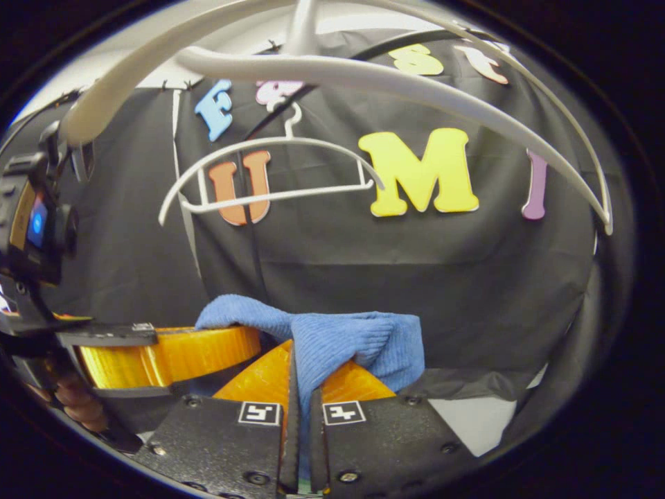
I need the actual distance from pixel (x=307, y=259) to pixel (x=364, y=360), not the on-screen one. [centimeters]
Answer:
Approximately 67.3 centimeters.
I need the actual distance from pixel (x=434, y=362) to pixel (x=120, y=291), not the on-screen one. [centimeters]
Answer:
Approximately 152.6 centimeters.
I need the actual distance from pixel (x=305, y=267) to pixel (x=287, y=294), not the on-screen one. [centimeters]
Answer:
Approximately 15.5 centimeters.
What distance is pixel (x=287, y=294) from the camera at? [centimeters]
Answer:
Roughly 84.3 centimeters from the viewpoint.
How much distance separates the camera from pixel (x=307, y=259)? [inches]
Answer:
Depth: 31.0 inches.
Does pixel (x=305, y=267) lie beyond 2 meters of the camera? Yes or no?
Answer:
no
